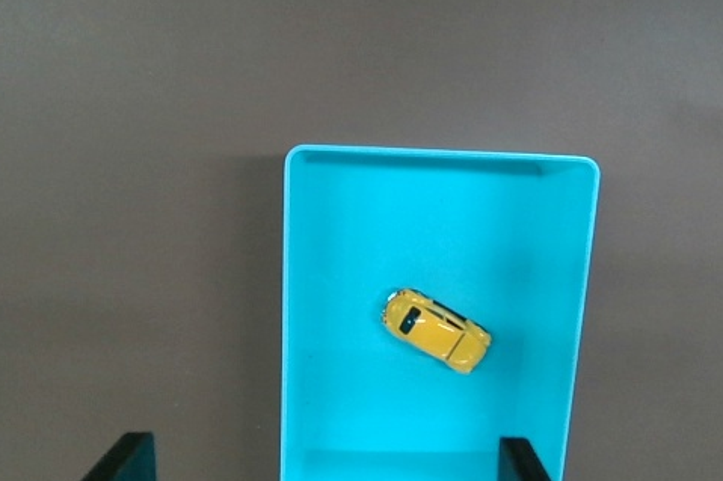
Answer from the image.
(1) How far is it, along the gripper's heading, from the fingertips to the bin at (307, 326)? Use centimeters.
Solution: Roughly 39.5 cm.
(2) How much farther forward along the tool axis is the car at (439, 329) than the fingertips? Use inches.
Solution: About 14.5 in, forward only.
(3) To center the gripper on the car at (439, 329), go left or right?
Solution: My answer: right.
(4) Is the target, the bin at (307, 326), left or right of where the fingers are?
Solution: Left.
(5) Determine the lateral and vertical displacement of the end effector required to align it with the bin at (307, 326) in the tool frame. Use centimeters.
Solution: Aligning the claw with the bin at (307, 326) in the gripper frame takes 4.6 cm left and 7.2 cm down.
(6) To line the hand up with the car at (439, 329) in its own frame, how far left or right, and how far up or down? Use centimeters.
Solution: It's 7.8 cm right and 6.8 cm down in the gripper's frame.
